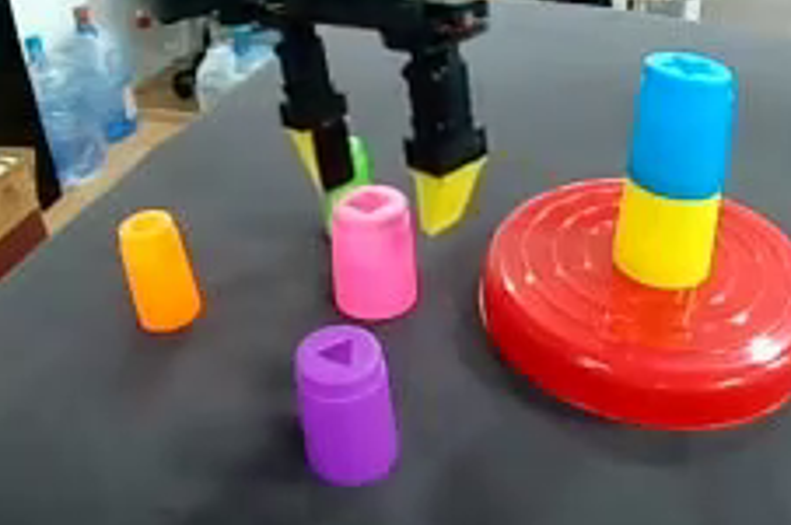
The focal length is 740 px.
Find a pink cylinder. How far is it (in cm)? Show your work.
Position in the image: (369, 253)
Opposite edges: (370, 186), (377, 319)
Size in the image = √((377 - 370)² + (319 - 186)²) = 133 px
Actual size ≈ 6.4 cm
Depth = focal length × actual size / size in the image = 740 × 6.4 / 133 = 35.6 cm
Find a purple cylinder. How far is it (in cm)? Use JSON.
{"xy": [348, 407], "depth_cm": 26.1}
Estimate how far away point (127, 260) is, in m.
0.347
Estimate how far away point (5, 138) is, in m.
1.821
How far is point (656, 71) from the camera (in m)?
0.281
